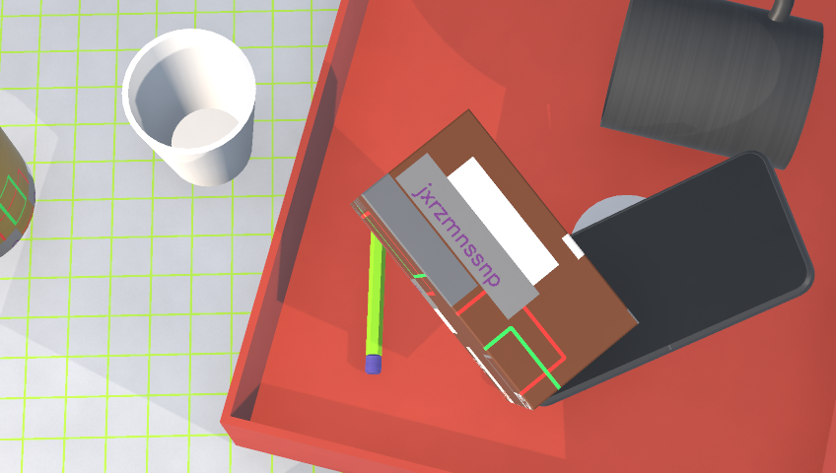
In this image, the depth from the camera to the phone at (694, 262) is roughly 0.826 m.
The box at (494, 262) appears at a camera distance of 0.762 m.
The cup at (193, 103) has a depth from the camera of 0.904 m.
